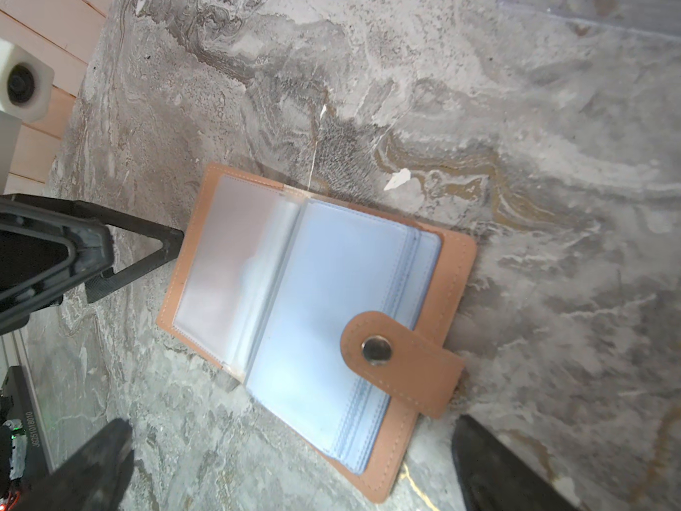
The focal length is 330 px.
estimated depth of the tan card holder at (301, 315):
6 in
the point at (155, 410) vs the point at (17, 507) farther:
the point at (155, 410)
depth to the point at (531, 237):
5 in
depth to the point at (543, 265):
5 in
